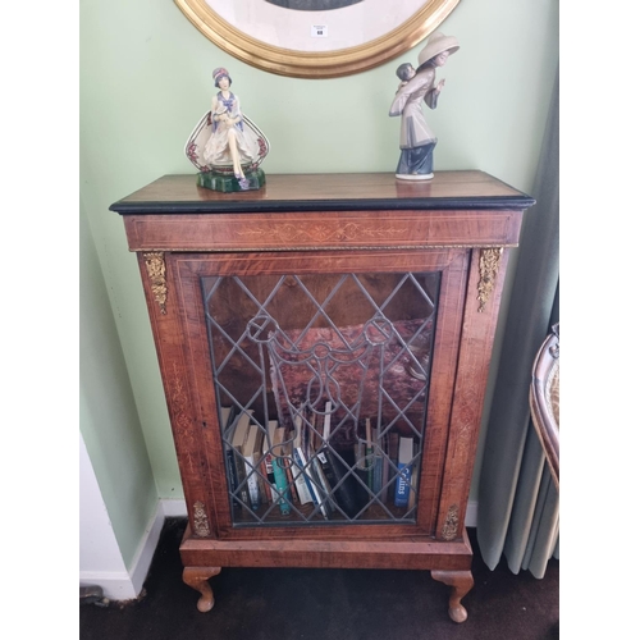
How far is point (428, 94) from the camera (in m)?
0.879
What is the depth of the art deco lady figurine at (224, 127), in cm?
86.7
